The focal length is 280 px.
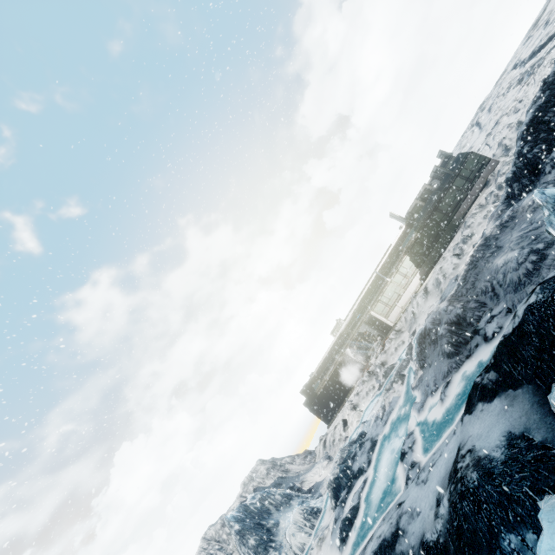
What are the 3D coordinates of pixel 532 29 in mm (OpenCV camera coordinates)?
(40292, -39198, 43781)

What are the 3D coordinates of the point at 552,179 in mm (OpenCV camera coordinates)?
(12658, -4485, 12758)

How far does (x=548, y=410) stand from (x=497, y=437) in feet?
4.22

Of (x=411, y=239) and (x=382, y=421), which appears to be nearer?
(x=382, y=421)

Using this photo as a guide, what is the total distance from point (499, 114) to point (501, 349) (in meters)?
42.8

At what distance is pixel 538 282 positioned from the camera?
973 cm

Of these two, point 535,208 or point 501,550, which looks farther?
point 535,208

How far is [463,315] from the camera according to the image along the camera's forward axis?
497 inches

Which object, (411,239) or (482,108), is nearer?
(411,239)

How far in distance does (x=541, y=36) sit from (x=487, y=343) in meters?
50.4

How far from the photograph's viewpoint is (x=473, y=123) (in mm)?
47156

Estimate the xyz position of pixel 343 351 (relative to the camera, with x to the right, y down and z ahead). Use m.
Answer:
(7.63, 8.52, 31.91)

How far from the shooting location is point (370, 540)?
9.87m

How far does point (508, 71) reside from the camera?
4403cm

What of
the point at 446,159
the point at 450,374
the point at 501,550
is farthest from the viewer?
the point at 446,159

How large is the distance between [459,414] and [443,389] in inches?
72.1

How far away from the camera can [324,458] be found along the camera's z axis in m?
25.8

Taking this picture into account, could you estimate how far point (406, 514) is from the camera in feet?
28.6

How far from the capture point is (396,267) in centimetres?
2955

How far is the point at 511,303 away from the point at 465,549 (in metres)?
8.39

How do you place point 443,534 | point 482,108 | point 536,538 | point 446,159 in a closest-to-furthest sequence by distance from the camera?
point 536,538
point 443,534
point 446,159
point 482,108

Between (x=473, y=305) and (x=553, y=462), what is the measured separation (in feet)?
27.4

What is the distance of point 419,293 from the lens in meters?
26.3
